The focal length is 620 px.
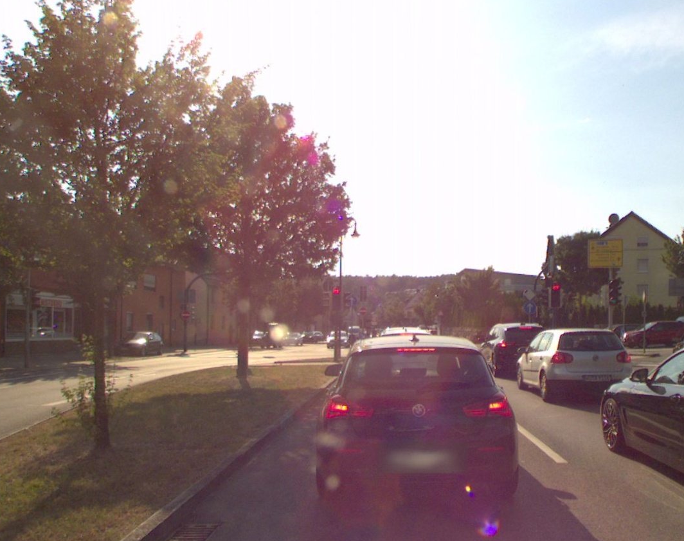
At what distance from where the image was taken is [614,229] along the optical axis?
6788cm

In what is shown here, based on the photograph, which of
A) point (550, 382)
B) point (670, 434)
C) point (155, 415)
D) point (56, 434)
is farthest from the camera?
point (550, 382)

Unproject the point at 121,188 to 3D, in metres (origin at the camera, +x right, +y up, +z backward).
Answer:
(-2.22, 0.80, -6.63)

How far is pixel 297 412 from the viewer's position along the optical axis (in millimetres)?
10702

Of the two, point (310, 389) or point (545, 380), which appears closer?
point (545, 380)

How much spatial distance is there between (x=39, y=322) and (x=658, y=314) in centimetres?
4853

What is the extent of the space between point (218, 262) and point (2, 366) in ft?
53.7

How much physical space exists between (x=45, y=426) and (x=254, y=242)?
23.4ft

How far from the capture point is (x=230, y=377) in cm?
1769

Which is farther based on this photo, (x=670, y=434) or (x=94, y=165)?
(x=670, y=434)

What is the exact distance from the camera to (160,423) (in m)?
9.16

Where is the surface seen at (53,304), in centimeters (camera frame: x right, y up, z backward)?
(-1642, -207, -3712)

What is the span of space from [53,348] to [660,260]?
58.8 m

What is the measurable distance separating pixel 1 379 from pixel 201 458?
17209 millimetres

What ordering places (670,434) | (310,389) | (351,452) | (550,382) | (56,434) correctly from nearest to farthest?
1. (351,452)
2. (670,434)
3. (56,434)
4. (550,382)
5. (310,389)

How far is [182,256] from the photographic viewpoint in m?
16.2

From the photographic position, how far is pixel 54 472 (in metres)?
6.06

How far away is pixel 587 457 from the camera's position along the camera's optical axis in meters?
6.77

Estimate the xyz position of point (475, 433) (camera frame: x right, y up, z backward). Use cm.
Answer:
(107, -129, -481)

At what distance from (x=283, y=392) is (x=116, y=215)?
711cm

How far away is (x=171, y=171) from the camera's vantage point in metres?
6.66

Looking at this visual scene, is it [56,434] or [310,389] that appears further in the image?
[310,389]

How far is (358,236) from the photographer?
31080 millimetres
